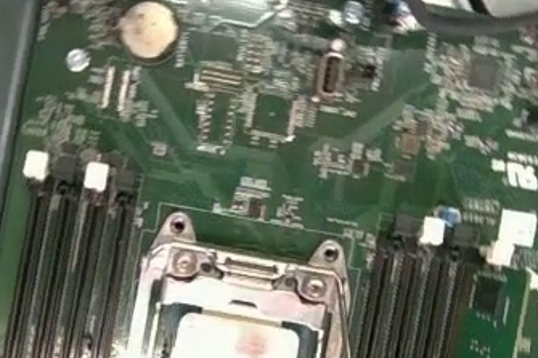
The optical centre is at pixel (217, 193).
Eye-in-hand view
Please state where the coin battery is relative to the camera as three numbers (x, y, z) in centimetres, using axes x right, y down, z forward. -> -2.5, -5.7, 22.3
